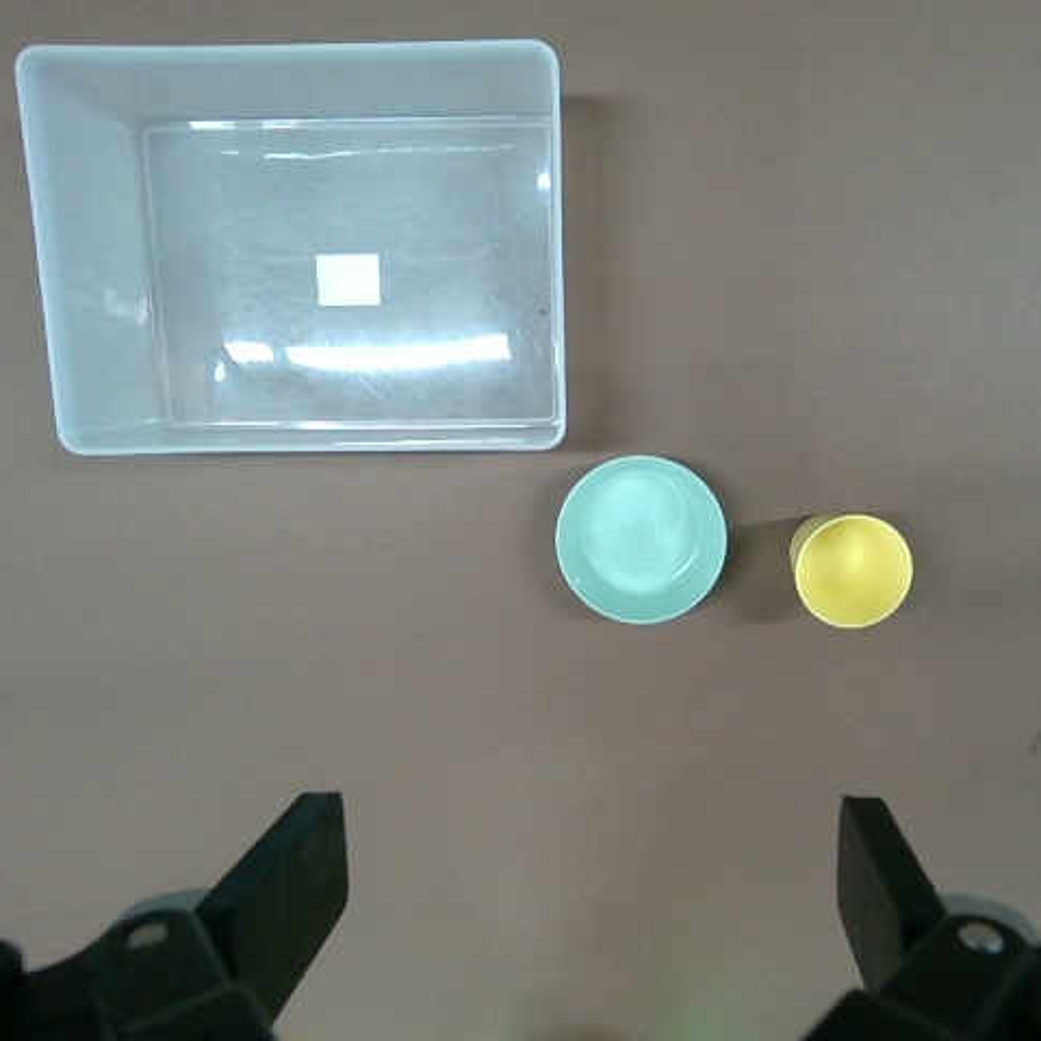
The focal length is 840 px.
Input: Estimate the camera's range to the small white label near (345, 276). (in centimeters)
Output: Maybe 61 cm.
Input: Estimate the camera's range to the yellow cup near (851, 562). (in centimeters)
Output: Maybe 62 cm.
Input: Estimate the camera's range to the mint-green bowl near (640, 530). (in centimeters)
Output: Maybe 63 cm.
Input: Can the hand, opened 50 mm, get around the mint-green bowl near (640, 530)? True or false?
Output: false
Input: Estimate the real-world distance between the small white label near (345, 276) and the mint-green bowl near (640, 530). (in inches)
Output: Close to 11 in.
